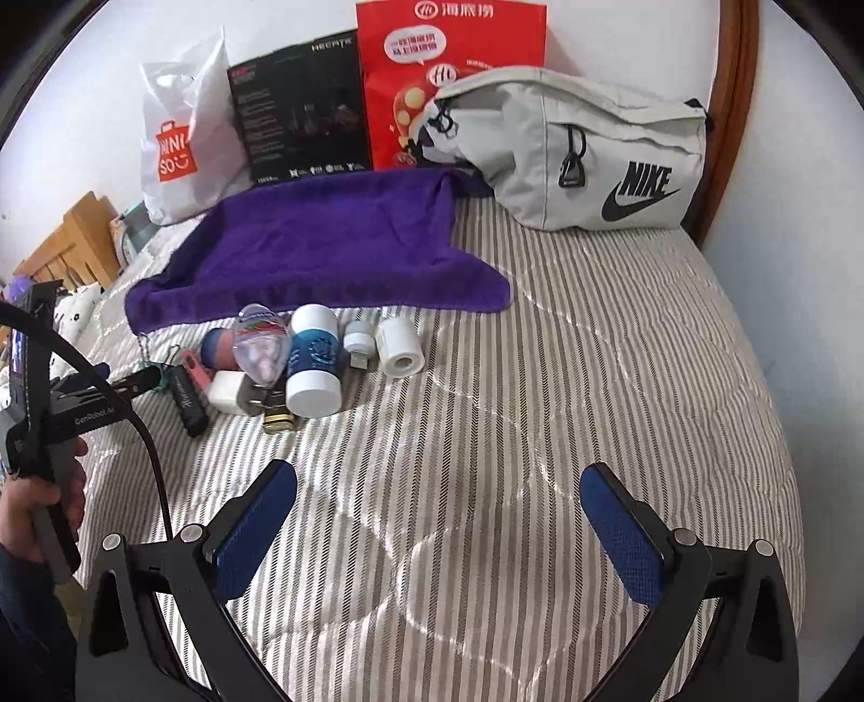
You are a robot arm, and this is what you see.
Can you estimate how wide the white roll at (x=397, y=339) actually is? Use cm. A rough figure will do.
Approx. 3 cm
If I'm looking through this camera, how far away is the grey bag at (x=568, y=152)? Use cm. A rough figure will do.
Approx. 25 cm
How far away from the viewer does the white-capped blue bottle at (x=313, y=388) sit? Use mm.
Approx. 187 mm
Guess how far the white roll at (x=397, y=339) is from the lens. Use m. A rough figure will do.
Approx. 0.21 m
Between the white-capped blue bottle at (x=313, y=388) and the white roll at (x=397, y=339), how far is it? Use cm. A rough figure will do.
Approx. 6 cm
